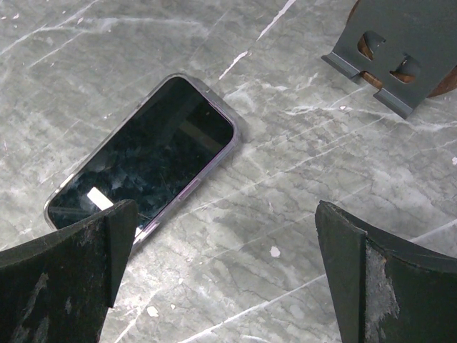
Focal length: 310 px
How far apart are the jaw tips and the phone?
about 95 millimeters
